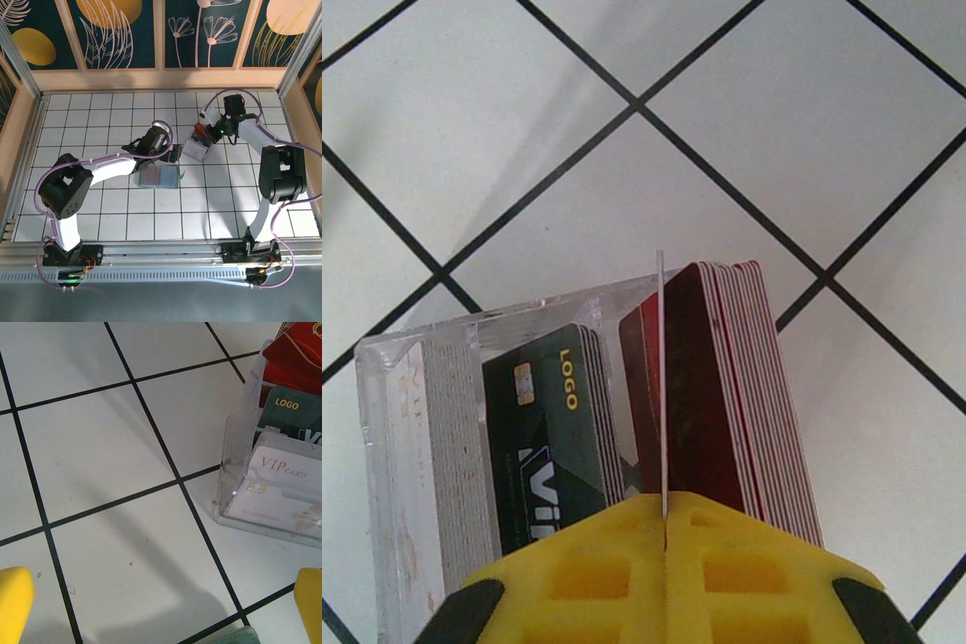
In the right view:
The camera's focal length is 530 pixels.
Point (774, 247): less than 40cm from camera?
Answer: Yes
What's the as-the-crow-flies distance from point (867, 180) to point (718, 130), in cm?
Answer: Best guess: 6.1cm.
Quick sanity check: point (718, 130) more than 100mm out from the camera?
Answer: Yes
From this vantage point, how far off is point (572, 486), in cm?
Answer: It's roughly 12.8cm from the lens.
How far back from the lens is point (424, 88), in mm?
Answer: Somewhere near 211mm.
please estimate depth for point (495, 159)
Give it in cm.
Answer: Estimated at 20.5cm.
